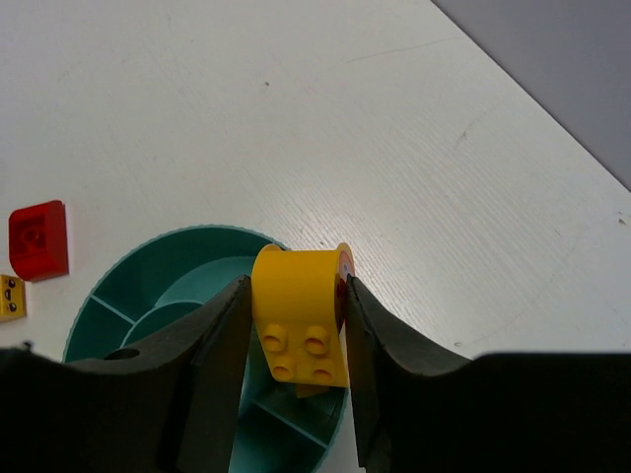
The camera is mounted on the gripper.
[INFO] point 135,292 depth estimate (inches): 8.7
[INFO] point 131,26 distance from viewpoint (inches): 14.5
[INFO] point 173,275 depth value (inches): 9.3
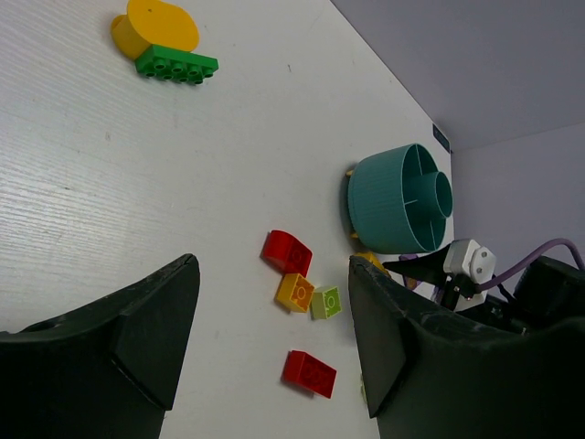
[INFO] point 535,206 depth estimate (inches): 31.3
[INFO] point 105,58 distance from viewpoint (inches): 11.0
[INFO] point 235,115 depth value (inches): 14.7
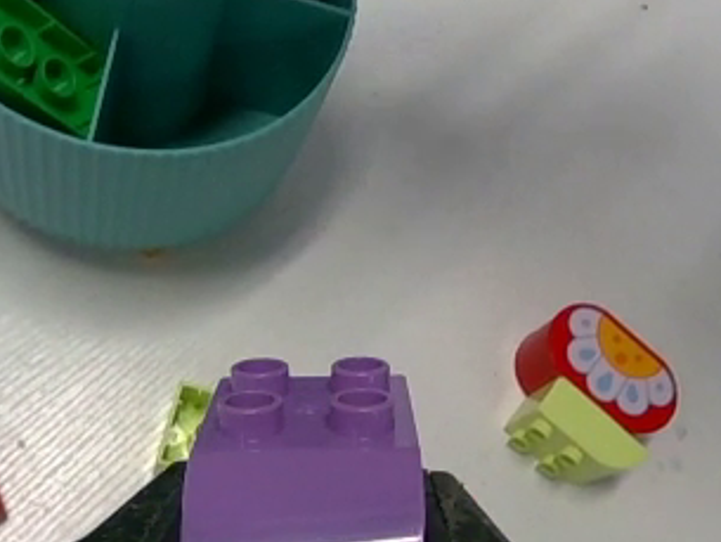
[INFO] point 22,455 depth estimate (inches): 12.9
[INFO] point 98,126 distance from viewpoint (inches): 11.3
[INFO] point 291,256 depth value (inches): 15.4
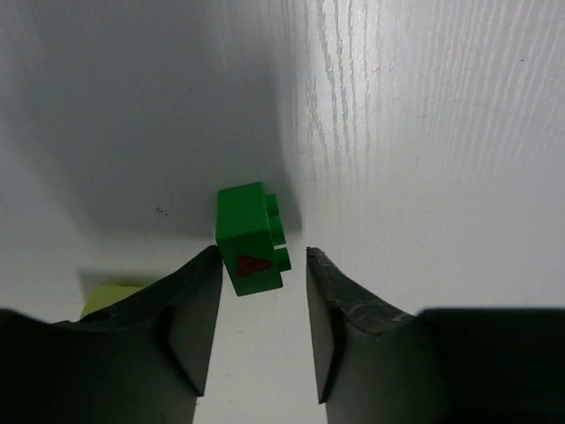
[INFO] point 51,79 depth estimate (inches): 4.5
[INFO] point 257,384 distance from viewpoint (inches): 9.4
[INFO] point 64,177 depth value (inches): 5.3
